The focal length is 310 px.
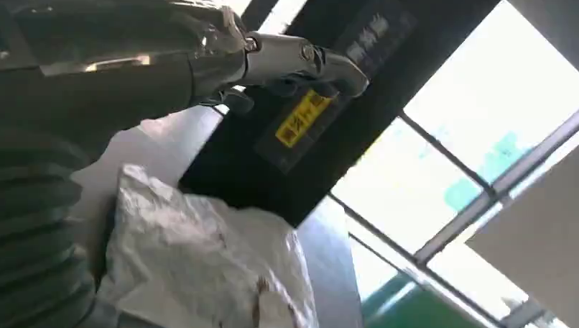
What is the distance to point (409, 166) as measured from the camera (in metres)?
2.129

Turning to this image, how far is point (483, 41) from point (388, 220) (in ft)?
4.212

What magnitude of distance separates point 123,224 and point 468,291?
2.468m

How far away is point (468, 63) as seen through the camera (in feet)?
6.270

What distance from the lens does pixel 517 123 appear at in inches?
78.49

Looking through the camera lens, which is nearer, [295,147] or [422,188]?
[295,147]

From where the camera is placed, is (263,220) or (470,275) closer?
(263,220)

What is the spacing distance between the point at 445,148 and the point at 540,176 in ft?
1.866

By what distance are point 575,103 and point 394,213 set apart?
51.00 inches

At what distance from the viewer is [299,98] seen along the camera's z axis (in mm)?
307

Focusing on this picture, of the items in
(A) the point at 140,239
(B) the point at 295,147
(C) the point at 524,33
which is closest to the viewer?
(A) the point at 140,239

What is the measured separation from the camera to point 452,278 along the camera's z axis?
6.934 ft

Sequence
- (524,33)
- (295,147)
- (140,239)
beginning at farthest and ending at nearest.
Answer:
1. (524,33)
2. (295,147)
3. (140,239)

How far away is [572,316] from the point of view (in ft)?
6.738

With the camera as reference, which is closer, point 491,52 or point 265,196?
point 265,196

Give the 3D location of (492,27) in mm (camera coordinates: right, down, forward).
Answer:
(1202, -807, 1847)

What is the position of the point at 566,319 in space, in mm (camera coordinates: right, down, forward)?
(1835, 1033, 2064)

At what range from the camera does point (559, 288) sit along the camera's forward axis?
2.027 metres

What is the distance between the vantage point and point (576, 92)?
191.9cm

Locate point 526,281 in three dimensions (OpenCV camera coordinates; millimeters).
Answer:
(1566, 776, 2045)

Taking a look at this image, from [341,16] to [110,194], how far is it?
25.6 cm

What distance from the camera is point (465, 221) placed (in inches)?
80.13
